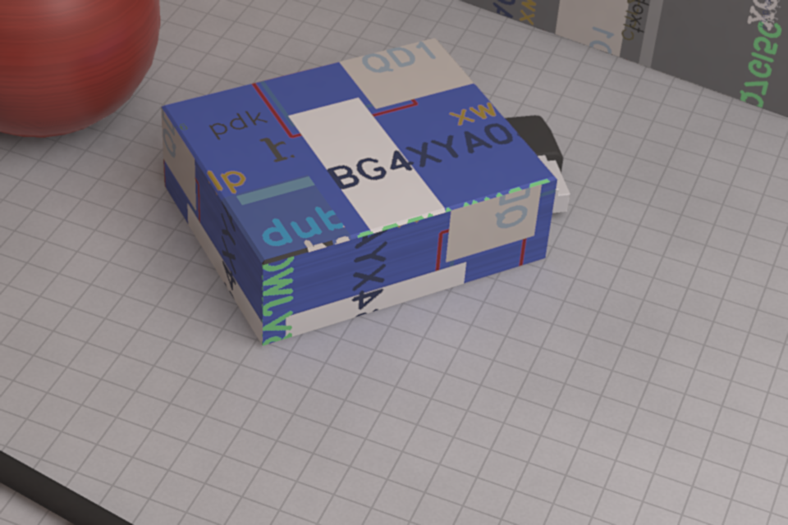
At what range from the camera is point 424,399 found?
1.405 ft

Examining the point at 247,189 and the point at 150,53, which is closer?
the point at 247,189

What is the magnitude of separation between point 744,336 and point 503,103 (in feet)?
0.368

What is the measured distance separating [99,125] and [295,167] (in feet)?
0.272

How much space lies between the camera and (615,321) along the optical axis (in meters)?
0.452

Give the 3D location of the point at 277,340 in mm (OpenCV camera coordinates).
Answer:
(-29, 20, 439)

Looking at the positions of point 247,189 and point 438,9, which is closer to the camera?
point 247,189

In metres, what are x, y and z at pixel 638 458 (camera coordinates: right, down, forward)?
(0.059, 0.047, 0.418)

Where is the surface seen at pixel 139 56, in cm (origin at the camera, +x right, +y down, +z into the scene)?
(-7.0, -5.7, 47.5)

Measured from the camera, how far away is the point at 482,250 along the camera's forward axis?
0.454 m

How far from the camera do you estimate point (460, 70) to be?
0.481 m

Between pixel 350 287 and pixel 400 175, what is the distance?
0.032 metres

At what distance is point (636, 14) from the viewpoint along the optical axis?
0.527 m

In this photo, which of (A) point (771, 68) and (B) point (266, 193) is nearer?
(B) point (266, 193)

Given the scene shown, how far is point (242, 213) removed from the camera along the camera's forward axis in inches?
16.98

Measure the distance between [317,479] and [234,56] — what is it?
0.558 feet

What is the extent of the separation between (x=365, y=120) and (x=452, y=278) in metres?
0.049

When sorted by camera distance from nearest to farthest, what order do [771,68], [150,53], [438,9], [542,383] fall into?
1. [542,383]
2. [150,53]
3. [771,68]
4. [438,9]

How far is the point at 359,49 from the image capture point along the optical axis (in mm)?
536

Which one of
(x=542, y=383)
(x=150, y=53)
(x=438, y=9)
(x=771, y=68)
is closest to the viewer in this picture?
(x=542, y=383)

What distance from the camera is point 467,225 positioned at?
1.458ft

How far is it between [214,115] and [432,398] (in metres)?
0.098

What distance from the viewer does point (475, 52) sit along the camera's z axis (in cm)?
53.8
